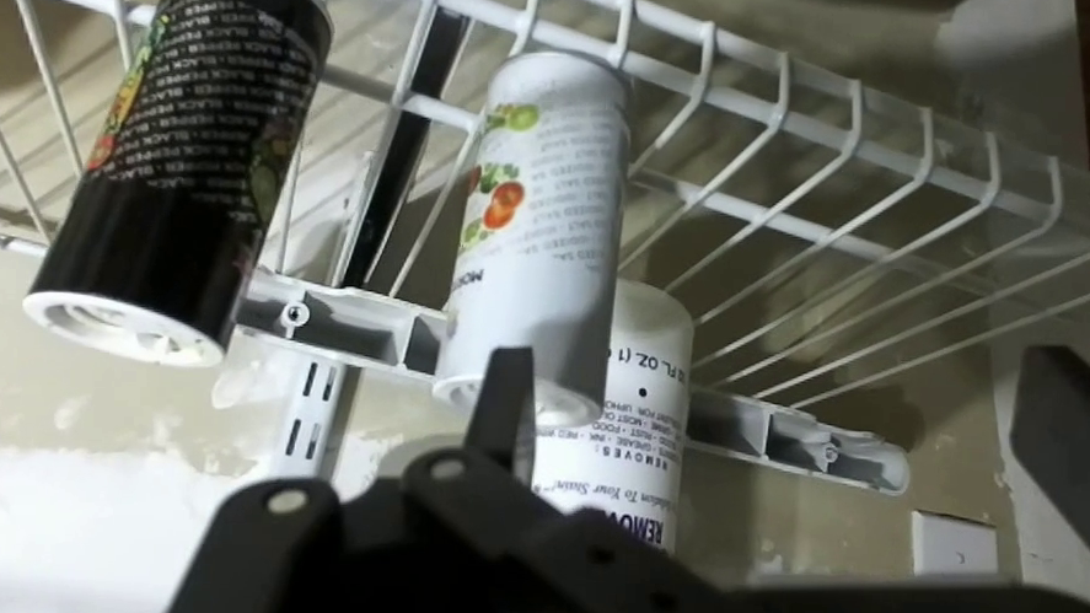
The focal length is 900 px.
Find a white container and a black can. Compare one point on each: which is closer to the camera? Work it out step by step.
White container: pixel (542, 205), depth ~ 21.6 cm
Black can: pixel (144, 275), depth ~ 18.8 cm
Comparison: 18.8 < 21.6
Closer: black can
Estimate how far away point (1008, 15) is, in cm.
86.4
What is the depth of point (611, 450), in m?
0.336
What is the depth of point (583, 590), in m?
0.086
